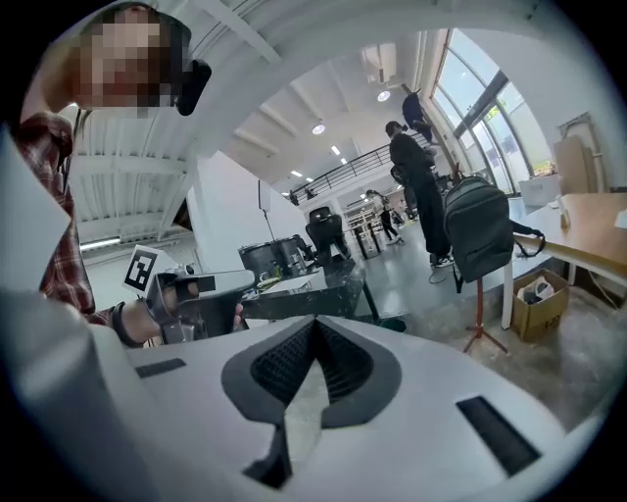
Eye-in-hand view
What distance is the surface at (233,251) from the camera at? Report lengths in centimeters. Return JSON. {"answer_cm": 166.7}
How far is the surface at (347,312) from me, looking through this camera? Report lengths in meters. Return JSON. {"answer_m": 0.629}
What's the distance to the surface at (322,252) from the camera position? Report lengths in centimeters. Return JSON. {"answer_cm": 203.0}
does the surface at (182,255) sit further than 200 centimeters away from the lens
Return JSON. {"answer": true}
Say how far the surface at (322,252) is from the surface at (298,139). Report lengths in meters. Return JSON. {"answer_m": 5.747}
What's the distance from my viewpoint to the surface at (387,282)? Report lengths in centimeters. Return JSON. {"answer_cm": 167.2}
